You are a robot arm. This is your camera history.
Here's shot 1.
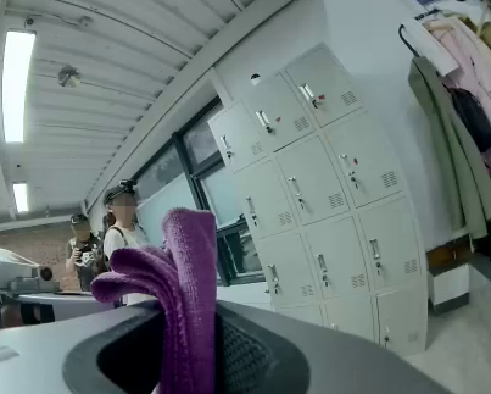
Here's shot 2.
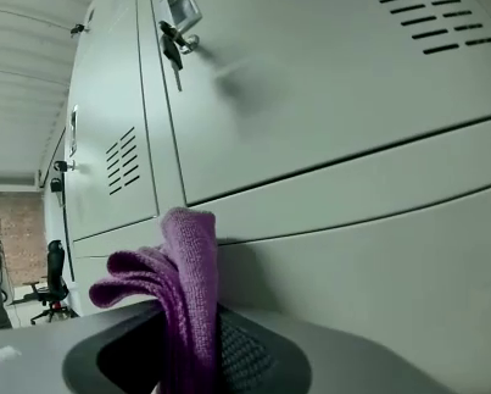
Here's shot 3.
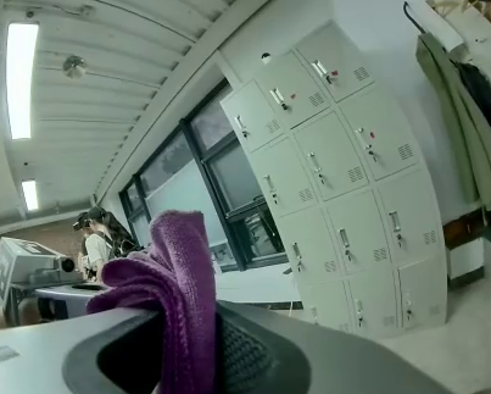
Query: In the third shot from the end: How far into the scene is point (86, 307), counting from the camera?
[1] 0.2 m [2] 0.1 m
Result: 2
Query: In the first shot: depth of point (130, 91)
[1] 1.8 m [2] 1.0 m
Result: 1
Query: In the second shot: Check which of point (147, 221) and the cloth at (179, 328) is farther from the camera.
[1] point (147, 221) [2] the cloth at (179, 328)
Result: 1
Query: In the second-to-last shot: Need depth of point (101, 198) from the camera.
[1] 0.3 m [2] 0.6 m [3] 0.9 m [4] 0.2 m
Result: 4
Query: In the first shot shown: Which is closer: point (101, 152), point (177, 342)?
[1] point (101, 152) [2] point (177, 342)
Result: 2
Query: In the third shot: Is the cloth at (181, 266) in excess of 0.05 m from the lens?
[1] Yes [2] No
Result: 1
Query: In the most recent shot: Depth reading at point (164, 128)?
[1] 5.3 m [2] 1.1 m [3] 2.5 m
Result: 3
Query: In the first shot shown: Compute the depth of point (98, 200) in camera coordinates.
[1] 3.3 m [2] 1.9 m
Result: 1
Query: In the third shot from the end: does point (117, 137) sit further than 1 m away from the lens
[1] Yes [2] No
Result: 1
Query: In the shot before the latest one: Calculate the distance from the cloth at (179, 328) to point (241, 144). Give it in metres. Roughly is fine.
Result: 0.1 m
